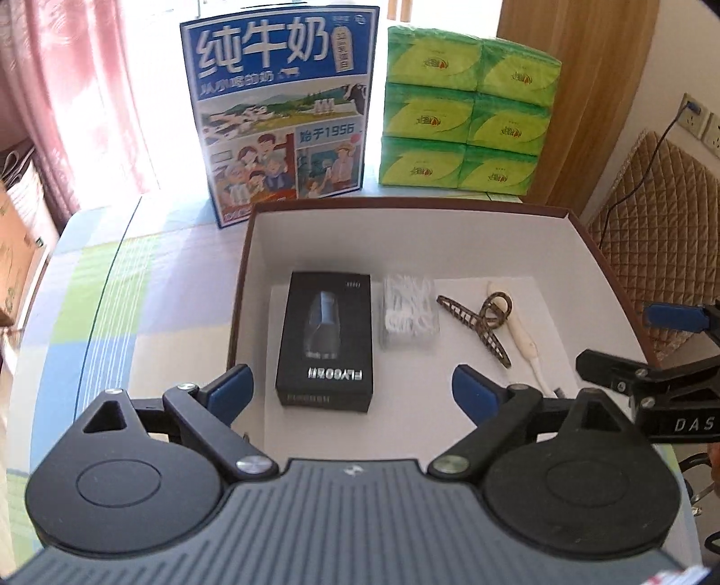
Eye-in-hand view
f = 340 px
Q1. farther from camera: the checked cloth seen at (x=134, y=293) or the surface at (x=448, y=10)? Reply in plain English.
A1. Of the checked cloth seen at (x=134, y=293) and the surface at (x=448, y=10), the more distant from the viewpoint is the surface at (x=448, y=10).

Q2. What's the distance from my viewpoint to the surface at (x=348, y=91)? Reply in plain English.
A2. The distance between the camera and the surface at (x=348, y=91) comes out to 37.1 cm.

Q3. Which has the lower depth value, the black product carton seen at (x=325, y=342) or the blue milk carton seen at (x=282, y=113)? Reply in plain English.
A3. Between the black product carton seen at (x=325, y=342) and the blue milk carton seen at (x=282, y=113), the one more in the foreground is the black product carton.

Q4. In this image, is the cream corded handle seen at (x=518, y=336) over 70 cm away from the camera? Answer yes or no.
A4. no

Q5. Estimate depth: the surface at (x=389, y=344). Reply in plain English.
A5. The z-distance from the camera to the surface at (x=389, y=344) is 33.5 cm.

